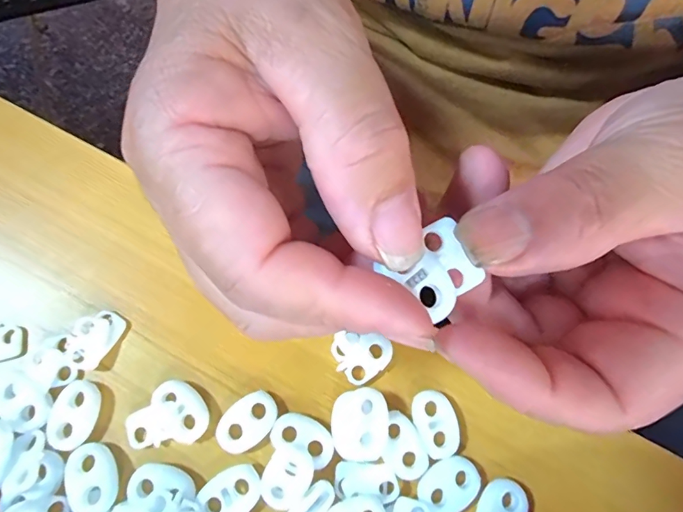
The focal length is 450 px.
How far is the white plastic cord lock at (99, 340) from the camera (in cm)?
16.6
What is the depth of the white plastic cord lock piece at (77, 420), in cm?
15.5
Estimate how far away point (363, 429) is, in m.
0.149
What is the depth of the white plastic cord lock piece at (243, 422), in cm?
15.7
